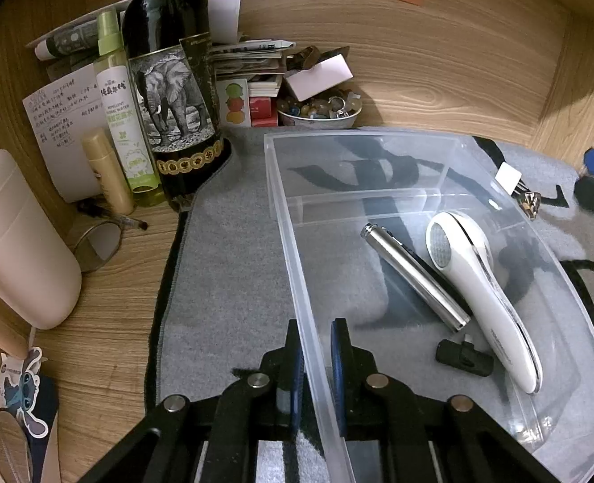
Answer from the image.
(1) Is the mat at pixel column 229, row 260 in front of the spot at pixel column 160, row 455, as seen from the camera?
Solution: no
(2) What's the difference between how far the white charger plug at pixel column 509, row 177 is and how far the silver metal tube at pixel column 415, row 278 is from the camera? Roughly is fine. Tell me briefly.
Solution: 8 centimeters behind.
(3) How far from the camera would you say the green spray bottle at pixel column 118, row 118 is? Roughly is fine. Answer in a sentence.
Solution: That's 20 centimeters.
(4) From this vantage point, how far off is the dark wine bottle at pixel column 171, row 104? Roughly is fine. Tell me briefly.
Solution: 17 centimeters or so.
(5) Is the spot at pixel column 364, row 346 at less than 9 centimeters from the camera?
Solution: no
